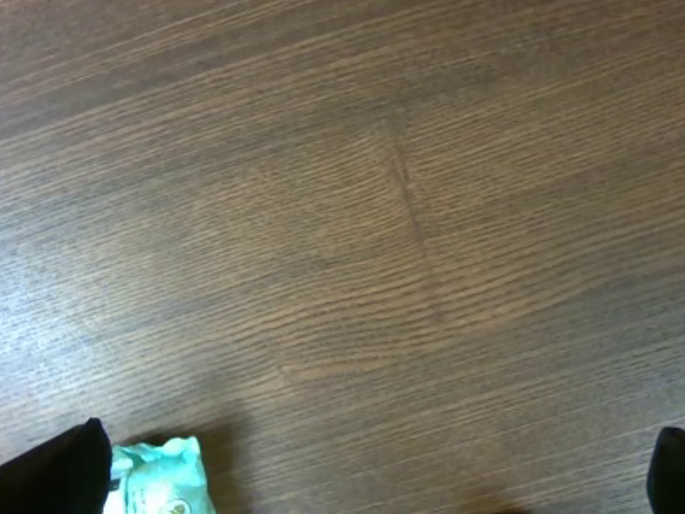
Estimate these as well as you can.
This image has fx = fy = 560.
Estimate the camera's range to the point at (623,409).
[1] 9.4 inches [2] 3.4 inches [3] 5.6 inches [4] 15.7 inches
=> 1
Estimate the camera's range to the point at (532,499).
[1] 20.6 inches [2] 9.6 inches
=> 2
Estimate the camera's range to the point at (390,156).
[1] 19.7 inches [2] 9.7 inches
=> 2
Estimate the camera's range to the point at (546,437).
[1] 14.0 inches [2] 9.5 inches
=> 2
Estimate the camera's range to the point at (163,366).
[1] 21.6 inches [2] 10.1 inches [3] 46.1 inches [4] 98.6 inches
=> 2
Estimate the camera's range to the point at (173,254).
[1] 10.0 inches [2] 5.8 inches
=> 1
